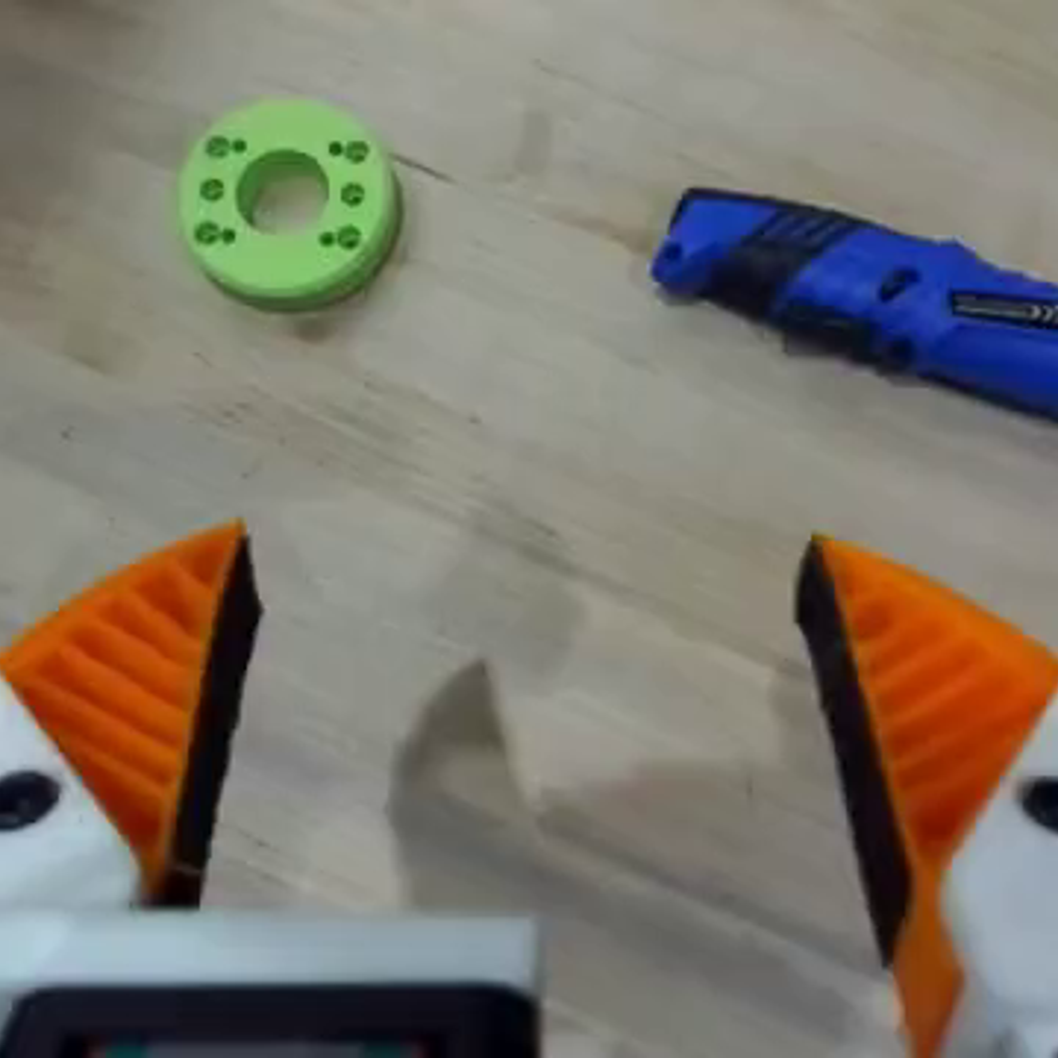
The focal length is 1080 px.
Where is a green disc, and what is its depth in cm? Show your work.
Pixel: (286, 136)
Edge pixels: (180, 205), (398, 205)
Span in the image = 398 − 180 = 218 px
Physical span ≈ 8.8 cm
Depth = focal length × physical span ÷ span in the image = 1080 × 8.8 ÷ 218 = 43.6 cm
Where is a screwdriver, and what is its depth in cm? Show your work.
Pixel: (874, 292)
Edge pixels: (941, 380), (977, 256)
Span in the image = √((977 − 941)² + (380 − 256)²) = 129 px
Physical span ≈ 4.8 cm
Depth = focal length × physical span ÷ span in the image = 1080 × 4.8 ÷ 129 = 40.2 cm
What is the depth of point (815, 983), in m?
0.385
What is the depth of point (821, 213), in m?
0.416
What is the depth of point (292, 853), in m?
0.399
